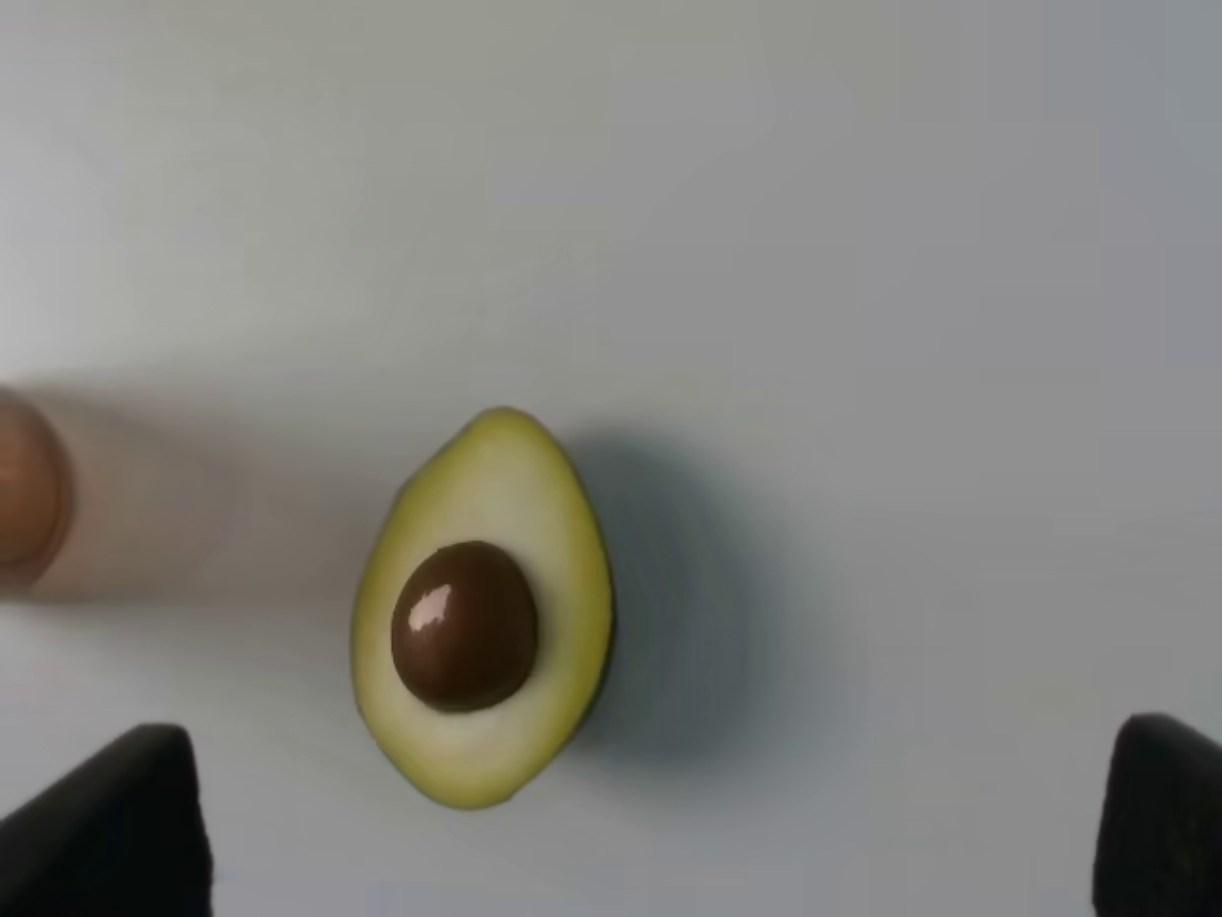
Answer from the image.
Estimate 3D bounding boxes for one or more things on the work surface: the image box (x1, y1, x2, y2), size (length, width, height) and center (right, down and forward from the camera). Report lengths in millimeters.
- halved avocado: [351, 407, 613, 810], [83, 66, 49], [-29, 35, 285] mm

